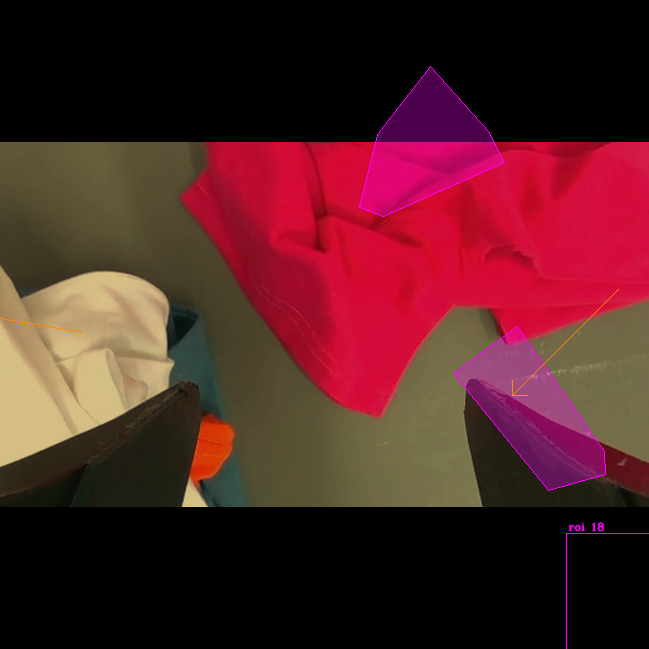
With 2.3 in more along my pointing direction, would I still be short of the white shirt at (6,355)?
no
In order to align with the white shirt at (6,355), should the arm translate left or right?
Left, as far as I can tell.
